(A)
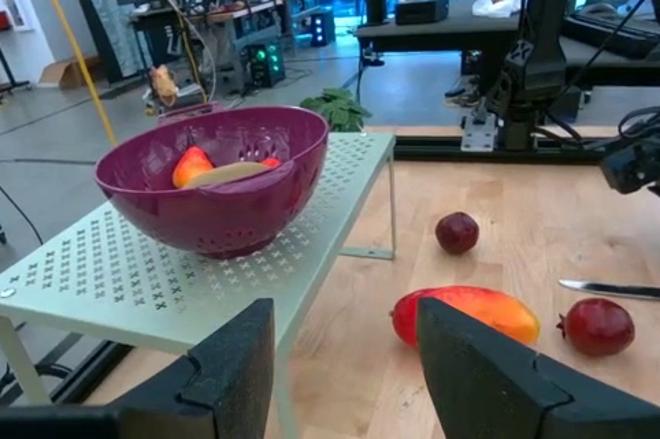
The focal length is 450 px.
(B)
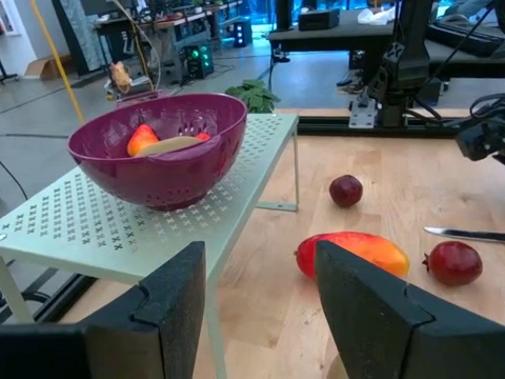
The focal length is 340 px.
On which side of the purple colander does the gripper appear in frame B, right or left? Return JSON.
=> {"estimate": "right"}
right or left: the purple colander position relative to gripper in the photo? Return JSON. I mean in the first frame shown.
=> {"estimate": "left"}
